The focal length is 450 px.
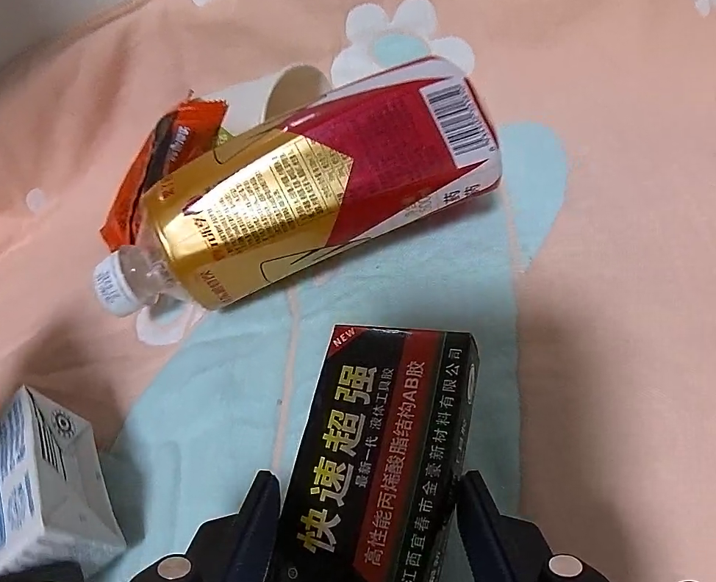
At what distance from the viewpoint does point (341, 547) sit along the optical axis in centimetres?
9.5

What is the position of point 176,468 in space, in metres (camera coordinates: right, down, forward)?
(-0.073, 0.068, 0.160)

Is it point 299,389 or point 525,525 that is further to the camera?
point 299,389

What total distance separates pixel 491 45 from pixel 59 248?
0.348 metres

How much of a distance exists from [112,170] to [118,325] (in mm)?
151

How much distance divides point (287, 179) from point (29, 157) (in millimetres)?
276

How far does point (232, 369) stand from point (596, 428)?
0.146 metres

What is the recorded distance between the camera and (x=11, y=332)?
9.65 inches

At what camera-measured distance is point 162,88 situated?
28.0 cm

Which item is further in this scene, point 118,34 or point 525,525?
point 118,34

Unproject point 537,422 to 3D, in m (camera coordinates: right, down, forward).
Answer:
(0.062, 0.044, 0.143)

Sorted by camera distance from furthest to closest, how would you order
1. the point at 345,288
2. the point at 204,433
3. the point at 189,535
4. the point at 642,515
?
the point at 345,288, the point at 204,433, the point at 189,535, the point at 642,515

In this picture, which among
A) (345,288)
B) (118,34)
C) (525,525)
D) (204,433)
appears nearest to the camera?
(525,525)

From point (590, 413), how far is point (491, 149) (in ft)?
0.348

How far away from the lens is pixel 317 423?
11.9cm

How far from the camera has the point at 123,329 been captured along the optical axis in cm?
21.7

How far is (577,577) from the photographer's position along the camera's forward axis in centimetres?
6.3

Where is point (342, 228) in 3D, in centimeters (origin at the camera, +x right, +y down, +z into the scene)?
(-0.6, -2.4, 17.3)

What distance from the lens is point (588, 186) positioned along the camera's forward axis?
0.694 feet

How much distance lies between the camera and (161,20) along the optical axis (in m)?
0.254

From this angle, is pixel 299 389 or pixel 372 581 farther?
pixel 299 389

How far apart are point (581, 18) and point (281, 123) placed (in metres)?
0.251

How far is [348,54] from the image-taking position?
29.6 cm
